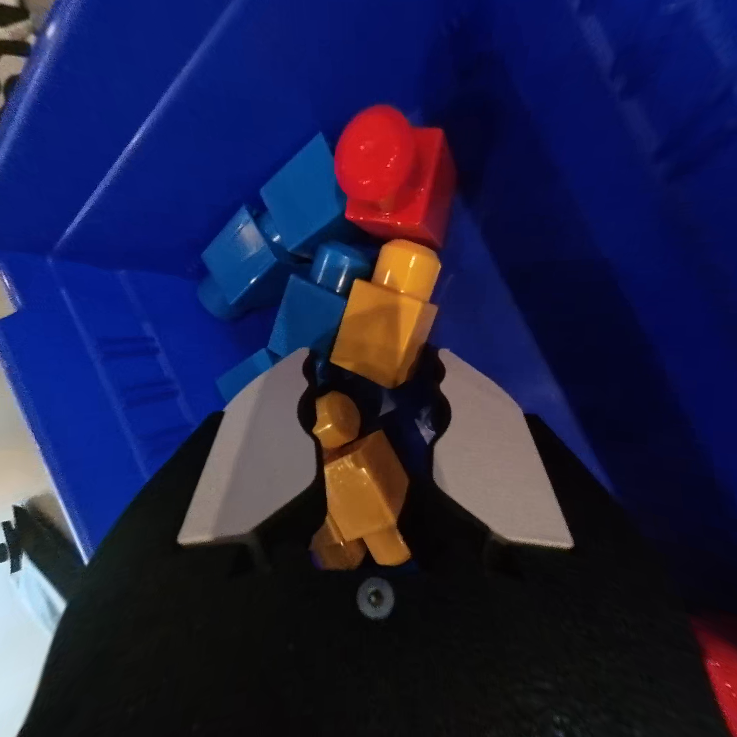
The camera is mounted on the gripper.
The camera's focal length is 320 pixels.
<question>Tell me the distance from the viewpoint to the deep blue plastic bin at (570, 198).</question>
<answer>Approximately 0.124 m.</answer>
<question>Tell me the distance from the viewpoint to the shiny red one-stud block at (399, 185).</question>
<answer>Approximately 0.104 m.</answer>
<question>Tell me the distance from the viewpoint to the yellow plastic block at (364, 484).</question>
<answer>Approximately 0.144 m.</answer>
